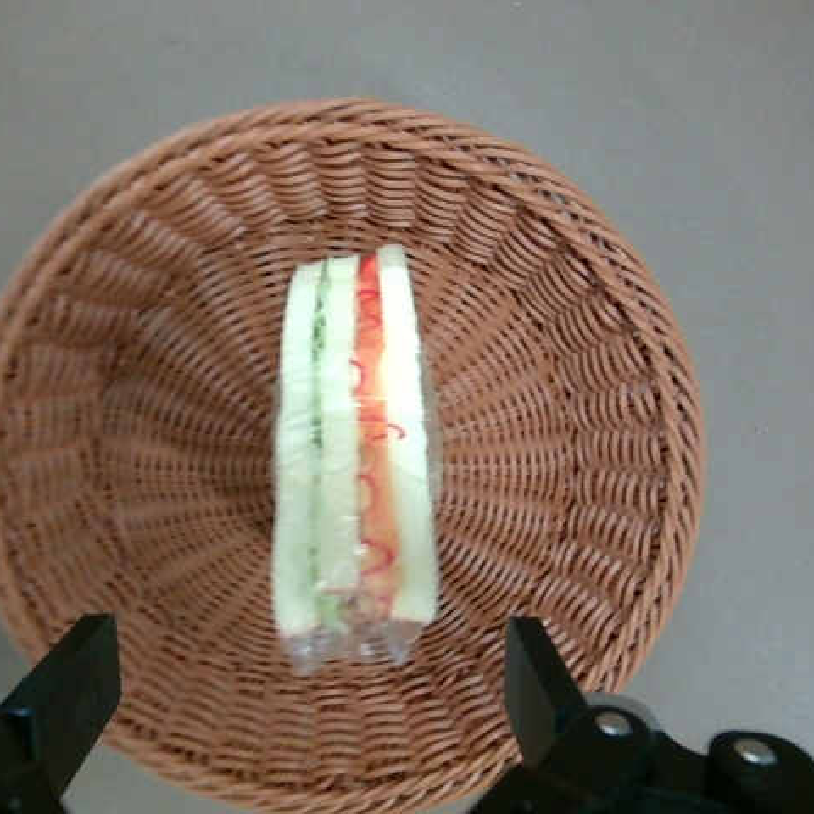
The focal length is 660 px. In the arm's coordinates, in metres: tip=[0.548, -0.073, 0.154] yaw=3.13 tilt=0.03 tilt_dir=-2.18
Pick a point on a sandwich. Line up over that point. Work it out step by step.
Sandwich: pixel (348, 457)
Where the gripper would land: (321, 588)
Offset right in the image ≈ 0.008 m
Offset up in the image ≈ 0.032 m
Image right, in the arm's axes = (cos(yaw), sin(yaw)) = (cos(3.13), sin(3.13)) = (-1.000, 0.012)
Image up, in the arm's axes = (-sin(yaw), cos(yaw)) = (-0.012, -1.000)
Move = offset right * image right + offset up * image up = 0.008 * (-1.000, 0.012) + 0.032 * (-0.012, -1.000) = (-0.008, -0.032) m
New position = tip + move = (0.548, -0.073) + (-0.008, -0.032) = (0.540, -0.105) m
Length of the move = sqrt((-0.008)^2 + (-0.032)^2) = 0.033 m
Lined up to begin with (within 0.02 m)? 0.033 >= 0.02, so no
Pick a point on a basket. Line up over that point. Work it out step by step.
Basket: pixel (122, 304)
Where the gripper would land: (321, 588)
Offset right in the image ≈ -0.087 m
Offset up in the image ≈ 0.083 m
Image right, in the arm's axes = (cos(yaw), sin(yaw)) = (cos(3.13), sin(3.13)) = (-1.000, 0.012)
Image up, in the arm's axes = (-sin(yaw), cos(yaw)) = (-0.012, -1.000)
Move = offset right * image right + offset up * image up = -0.087 * (-1.000, 0.012) + 0.083 * (-0.012, -1.000) = (0.086, -0.084) m
New position = tip + move = (0.548, -0.073) + (0.086, -0.084) = (0.634, -0.157) m
Length of the move = sqrt(0.086^2 + (-0.084)^2) = 0.120 m
Lined up to begin with (within 0.02 m)? 0.120 >= 0.02, so no
